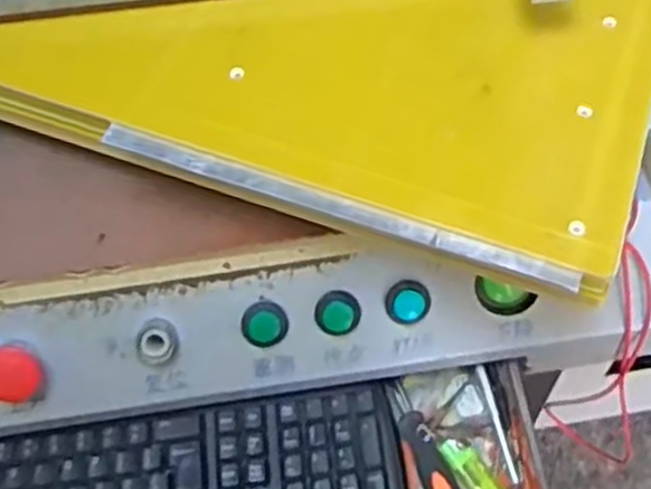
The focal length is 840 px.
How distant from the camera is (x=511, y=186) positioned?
496 mm

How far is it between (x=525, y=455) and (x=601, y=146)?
0.271 metres

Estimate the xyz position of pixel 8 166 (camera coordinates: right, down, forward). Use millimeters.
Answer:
(-232, -59, 629)

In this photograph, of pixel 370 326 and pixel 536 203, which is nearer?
pixel 536 203

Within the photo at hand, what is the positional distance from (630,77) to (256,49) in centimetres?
24.4

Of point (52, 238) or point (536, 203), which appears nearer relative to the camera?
point (536, 203)

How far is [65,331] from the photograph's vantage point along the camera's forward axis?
1.971 feet

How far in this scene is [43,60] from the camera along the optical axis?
1.804 ft

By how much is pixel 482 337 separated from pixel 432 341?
38 millimetres

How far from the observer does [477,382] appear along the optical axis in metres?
0.672

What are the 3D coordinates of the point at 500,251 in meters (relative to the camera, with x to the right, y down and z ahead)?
(0.098, 0.003, 0.464)

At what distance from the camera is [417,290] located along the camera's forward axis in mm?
602

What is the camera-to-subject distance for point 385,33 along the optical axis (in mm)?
549

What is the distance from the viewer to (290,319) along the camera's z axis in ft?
1.971

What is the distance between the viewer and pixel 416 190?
1.651 ft

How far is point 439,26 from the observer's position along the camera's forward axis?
54.7cm

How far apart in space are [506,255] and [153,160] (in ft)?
0.732

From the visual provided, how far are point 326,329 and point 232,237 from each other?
0.093 metres

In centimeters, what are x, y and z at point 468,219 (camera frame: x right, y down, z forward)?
(8.4, -1.5, 48.5)

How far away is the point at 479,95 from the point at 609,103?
0.082 m
